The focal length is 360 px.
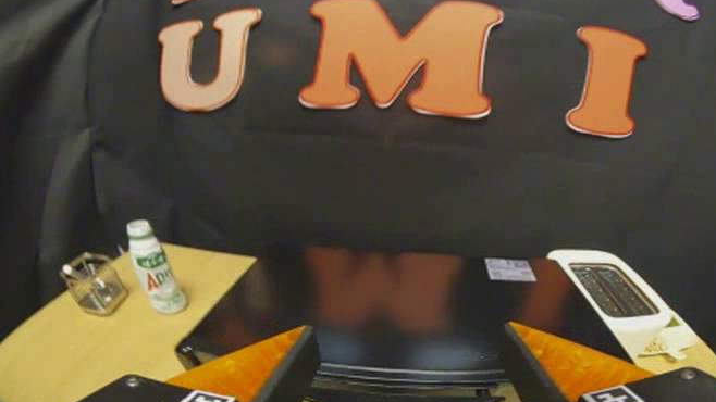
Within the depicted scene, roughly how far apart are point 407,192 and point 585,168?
1.364ft

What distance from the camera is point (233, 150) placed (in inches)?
33.52

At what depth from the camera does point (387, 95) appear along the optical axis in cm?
71.7

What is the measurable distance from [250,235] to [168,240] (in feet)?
1.08

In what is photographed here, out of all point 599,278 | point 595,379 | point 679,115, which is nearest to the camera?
point 595,379

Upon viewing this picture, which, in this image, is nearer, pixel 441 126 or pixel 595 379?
pixel 595 379

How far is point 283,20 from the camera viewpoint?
0.69 meters

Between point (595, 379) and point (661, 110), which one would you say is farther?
point (661, 110)

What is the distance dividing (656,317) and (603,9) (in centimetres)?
71.7

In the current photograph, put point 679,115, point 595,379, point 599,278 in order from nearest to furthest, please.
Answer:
1. point 595,379
2. point 599,278
3. point 679,115

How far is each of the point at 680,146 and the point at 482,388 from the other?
2.764 ft

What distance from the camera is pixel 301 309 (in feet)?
0.96

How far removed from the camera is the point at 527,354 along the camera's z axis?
10.7 centimetres

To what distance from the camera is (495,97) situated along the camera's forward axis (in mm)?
669

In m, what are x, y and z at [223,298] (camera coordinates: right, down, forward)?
(-0.125, 0.099, 0.298)

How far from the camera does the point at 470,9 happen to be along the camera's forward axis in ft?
1.98

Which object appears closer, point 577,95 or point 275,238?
point 577,95

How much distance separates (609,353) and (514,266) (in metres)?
0.18

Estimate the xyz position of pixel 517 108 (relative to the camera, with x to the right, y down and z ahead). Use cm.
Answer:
(32.6, -22.7, 66.7)

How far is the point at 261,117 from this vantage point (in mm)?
801

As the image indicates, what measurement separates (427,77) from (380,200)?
0.33m

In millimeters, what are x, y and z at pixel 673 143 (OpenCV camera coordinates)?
(737, -168, 589)

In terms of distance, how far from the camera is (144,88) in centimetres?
84.3
